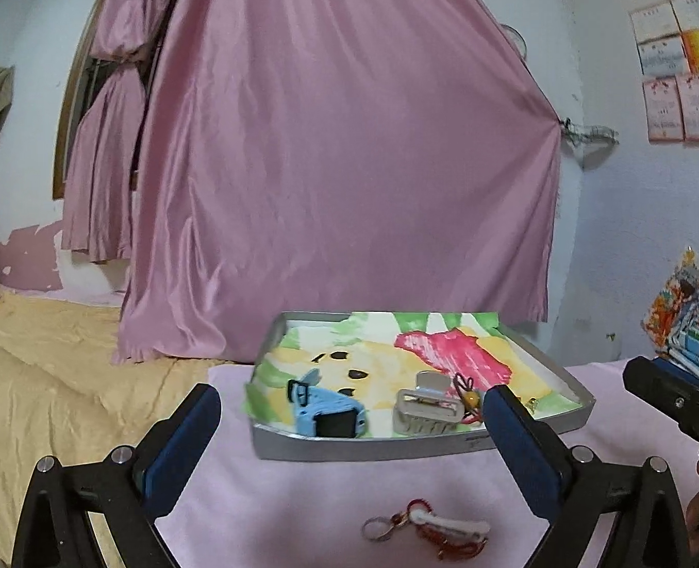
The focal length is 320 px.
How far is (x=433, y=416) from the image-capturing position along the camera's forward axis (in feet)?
0.81

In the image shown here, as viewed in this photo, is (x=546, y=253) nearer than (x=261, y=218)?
No

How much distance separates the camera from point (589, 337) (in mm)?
1111

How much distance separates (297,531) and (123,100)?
1.60 metres

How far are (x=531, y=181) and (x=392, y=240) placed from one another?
629 millimetres

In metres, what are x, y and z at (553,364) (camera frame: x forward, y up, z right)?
(0.343, -0.102, 0.267)

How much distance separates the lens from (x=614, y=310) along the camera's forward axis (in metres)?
0.98

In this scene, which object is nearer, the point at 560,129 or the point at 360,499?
the point at 360,499

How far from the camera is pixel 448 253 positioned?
110.2 cm

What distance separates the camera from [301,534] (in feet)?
0.51

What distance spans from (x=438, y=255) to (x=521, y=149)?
56.2 cm

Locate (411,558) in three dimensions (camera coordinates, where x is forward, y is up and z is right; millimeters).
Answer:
(141, -172, 39)

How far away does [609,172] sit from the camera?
991 mm

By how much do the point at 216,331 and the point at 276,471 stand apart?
0.62m

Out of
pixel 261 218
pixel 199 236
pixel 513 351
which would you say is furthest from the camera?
pixel 261 218

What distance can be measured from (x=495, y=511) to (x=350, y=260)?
0.92m

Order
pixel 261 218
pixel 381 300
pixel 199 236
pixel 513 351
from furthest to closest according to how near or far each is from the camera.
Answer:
1. pixel 381 300
2. pixel 261 218
3. pixel 199 236
4. pixel 513 351

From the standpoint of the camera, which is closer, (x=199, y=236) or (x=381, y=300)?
(x=199, y=236)

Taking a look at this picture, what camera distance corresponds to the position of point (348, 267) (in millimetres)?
1054

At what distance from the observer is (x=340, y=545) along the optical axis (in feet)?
0.49

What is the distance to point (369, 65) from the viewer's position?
94.2 cm

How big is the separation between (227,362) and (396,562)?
2.252 ft

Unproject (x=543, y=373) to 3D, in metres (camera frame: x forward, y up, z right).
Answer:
(0.352, -0.117, 0.258)
